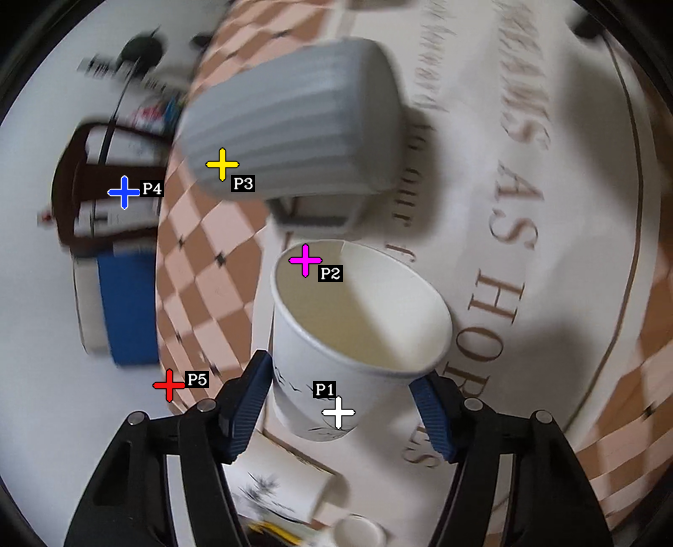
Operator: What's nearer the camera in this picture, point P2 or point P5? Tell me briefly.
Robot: Point P2 is closer to the camera.
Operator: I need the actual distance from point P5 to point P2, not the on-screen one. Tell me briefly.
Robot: About 36.4 centimetres, straight-line.
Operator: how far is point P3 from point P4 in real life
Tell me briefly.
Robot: It's about 73.0 centimetres.
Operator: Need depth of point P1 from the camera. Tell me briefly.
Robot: It's 9.2 centimetres away.
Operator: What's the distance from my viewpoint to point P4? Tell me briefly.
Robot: Roughly 51.1 centimetres.
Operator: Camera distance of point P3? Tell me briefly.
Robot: Estimated at 9.4 centimetres.
